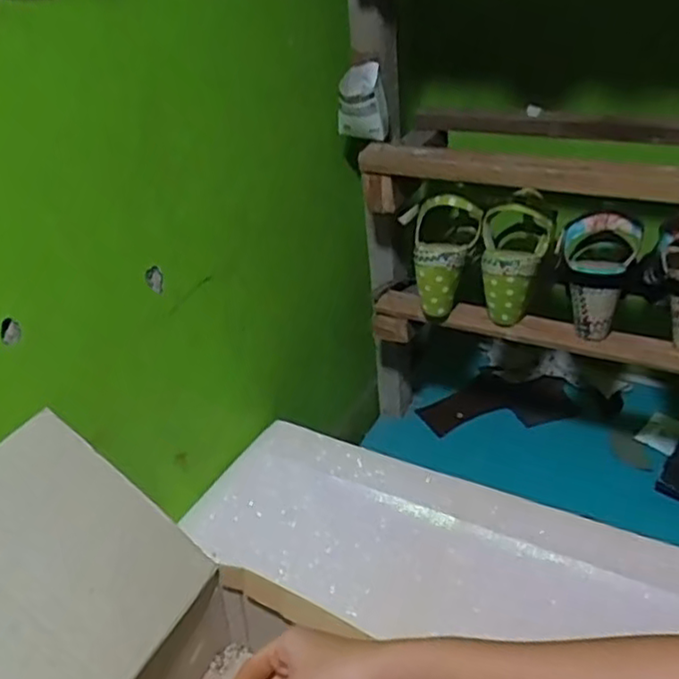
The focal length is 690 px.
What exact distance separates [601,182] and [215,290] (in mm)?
415

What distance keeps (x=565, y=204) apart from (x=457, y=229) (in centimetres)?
21.9

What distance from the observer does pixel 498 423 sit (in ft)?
3.479

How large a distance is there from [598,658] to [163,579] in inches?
12.64

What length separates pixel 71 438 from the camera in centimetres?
54.9

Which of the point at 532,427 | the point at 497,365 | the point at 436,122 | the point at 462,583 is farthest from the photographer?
the point at 497,365

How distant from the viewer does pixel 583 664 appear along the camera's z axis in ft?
1.237

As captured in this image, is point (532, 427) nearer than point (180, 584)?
No

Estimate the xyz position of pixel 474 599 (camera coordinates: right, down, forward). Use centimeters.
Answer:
(13.0, 24.9, 65.9)

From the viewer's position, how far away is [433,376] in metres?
1.199

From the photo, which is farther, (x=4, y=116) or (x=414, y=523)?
(x=414, y=523)

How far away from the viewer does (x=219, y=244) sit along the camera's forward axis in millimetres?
747

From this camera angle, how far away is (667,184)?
66.6 centimetres

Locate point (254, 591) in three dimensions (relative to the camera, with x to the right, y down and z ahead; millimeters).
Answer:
(-69, 204, 557)

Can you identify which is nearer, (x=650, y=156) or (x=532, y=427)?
(x=650, y=156)

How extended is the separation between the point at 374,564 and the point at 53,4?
0.557 m

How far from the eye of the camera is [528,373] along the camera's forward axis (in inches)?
45.55

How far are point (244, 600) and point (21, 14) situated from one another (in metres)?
0.477

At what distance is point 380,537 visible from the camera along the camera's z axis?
70.3 cm

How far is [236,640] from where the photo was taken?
60.8cm

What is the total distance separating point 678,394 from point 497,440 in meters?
0.307

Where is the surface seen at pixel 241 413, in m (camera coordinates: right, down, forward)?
(-0.117, 0.088, 0.822)

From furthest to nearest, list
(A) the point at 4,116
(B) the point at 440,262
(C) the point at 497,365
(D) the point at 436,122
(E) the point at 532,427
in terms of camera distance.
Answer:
1. (C) the point at 497,365
2. (E) the point at 532,427
3. (D) the point at 436,122
4. (B) the point at 440,262
5. (A) the point at 4,116
